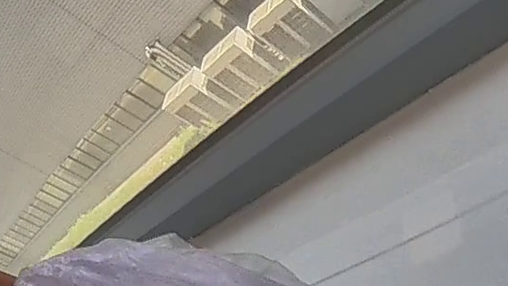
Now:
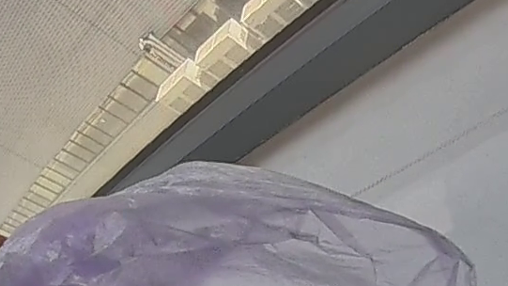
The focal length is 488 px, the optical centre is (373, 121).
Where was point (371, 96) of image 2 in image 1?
[395, 138]
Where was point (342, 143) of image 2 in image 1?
[364, 189]
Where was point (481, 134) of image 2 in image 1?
out of view
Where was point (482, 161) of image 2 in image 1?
out of view
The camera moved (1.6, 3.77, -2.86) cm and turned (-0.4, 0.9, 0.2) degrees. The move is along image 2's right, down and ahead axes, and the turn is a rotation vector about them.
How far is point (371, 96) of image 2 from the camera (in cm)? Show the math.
In image 1: (395, 138)
Lens distortion: small
With the camera's turn undone = (395, 138) rotated by (0.4, -0.9, -0.2) degrees = (387, 135)
Parallax in y = 135 - 96 = 39 px
Pixels from centre = 135 - 121 = 14 px
Depth = (focal length * move down - pixels from centre * move ahead) / parallax = (488 * 3.77 - 14 * (-2.86)) / 39 = (1839.76 - (-40.04)) / 39 = 1879.8 / 39 = 48.2 cm
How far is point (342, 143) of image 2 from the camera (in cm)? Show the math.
In image 1: (364, 189)
Lens distortion: small
With the camera's turn undone = (364, 189) rotated by (0.4, -0.9, -0.2) degrees = (357, 186)
Parallax in y = 186 - 143 = 43 px
Pixels from centre = 186 - 121 = 65 px
Depth = (focal length * move down - pixels from centre * move ahead) / parallax = (488 * 3.77 - 65 * (-2.86)) / 43 = (1839.76 - (-185.9)) / 43 = 2025.66 / 43 = 47.1 cm
